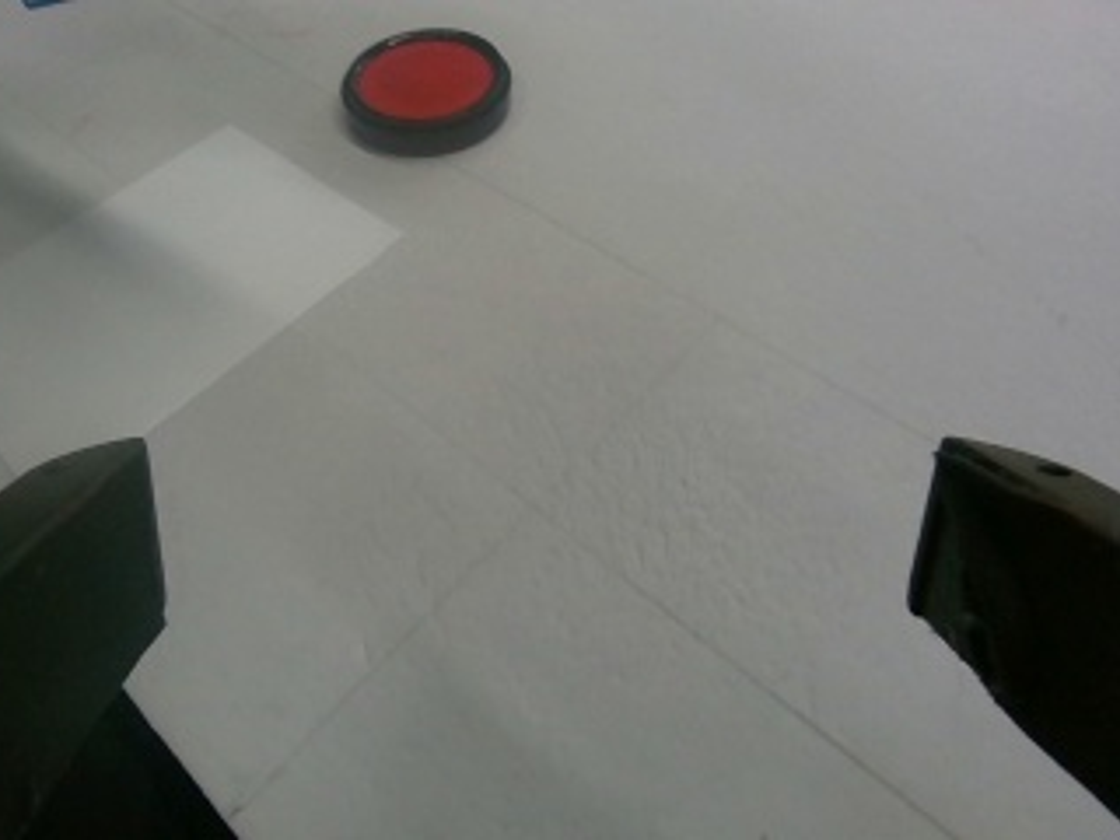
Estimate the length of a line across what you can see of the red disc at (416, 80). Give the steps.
Real span ≈ 5.4 cm
Edges: (358, 80), (491, 80)
Span in pixels = 491 - 358 = 133 px
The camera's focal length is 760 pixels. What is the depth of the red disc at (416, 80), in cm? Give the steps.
Distance = focal length × real span / span in pixels = 760 × 5.4 / 133 = 30.9 cm
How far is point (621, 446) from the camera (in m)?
0.224
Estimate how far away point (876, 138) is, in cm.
29.3
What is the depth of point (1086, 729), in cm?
7.0
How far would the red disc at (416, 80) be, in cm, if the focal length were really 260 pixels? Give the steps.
Distance = focal length × real span / span in pixels = 260 × 5.4 / 133 = 10.6 cm
